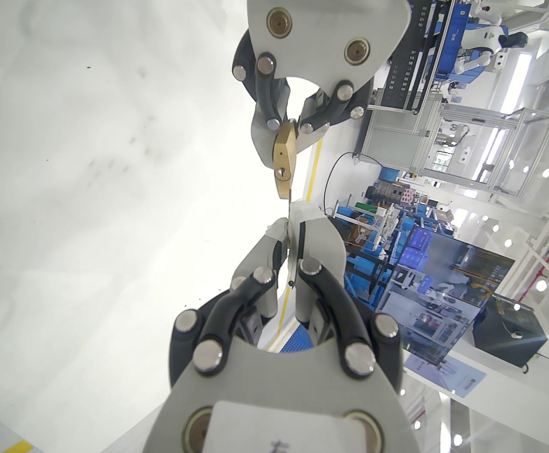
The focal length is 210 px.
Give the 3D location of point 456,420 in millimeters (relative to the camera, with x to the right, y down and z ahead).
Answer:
(3293, 3553, 3343)

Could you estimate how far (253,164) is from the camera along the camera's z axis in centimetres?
35.1

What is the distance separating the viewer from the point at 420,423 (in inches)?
158.04

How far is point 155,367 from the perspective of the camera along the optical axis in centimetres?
36.3

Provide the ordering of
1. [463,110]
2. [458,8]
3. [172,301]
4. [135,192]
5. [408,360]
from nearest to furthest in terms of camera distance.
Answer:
[135,192], [172,301], [458,8], [463,110], [408,360]

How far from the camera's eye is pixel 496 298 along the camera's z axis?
6.829 ft

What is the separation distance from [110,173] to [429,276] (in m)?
2.393

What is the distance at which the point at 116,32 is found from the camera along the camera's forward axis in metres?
0.149

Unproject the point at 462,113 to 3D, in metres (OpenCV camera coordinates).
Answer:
(2.067, -1.240, 2.032)

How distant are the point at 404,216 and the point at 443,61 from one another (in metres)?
3.729

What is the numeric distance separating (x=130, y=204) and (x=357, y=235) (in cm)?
345.3

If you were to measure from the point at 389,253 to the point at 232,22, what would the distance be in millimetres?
3424

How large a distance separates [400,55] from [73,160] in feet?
9.539

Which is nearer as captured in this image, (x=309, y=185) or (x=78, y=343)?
(x=78, y=343)

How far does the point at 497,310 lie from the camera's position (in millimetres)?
2091

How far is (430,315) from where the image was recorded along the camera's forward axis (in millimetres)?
1955

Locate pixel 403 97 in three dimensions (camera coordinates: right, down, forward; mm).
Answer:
(1419, -1418, 2090)

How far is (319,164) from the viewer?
2.241 m

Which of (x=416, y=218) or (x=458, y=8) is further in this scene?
(x=416, y=218)

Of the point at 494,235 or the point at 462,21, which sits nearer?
the point at 462,21

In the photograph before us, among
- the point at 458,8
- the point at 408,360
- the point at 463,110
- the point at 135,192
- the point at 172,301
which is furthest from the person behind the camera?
the point at 408,360

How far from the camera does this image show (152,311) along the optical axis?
1.009 ft

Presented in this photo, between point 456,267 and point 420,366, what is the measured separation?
1869 millimetres
